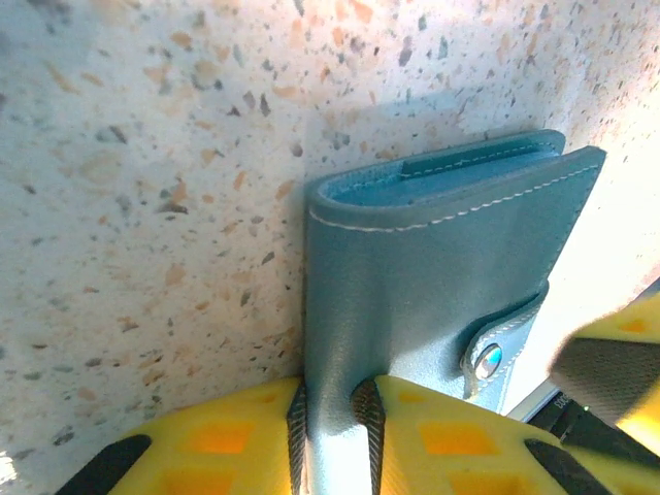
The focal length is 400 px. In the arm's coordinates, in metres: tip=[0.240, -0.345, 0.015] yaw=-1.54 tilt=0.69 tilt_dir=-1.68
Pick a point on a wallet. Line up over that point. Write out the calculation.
Wallet: at (443, 279)
Spot straight below the gripper: (335, 394)
Error right in the image ≈ 0.017 m
Error up in the image ≈ 0.032 m
Image right, in the arm's axes = (cos(yaw), sin(yaw)) = (cos(-1.54), sin(-1.54)) = (0.031, -1.000)
Image up, in the arm's axes = (-sin(yaw), cos(yaw)) = (1.000, 0.031)
Move = error right × image right + error up × image up = 0.017 × (0.031, -1.000) + 0.032 × (1.000, 0.031) = (0.033, -0.016) m
New position = tip + move = (0.240, -0.345) + (0.033, -0.016) = (0.273, -0.361) m
Length of the move = √(0.033² + (-0.016)²) = 0.037 m
Already lined up (within 0.02 m)? 0.037 ≥ 0.02, so no
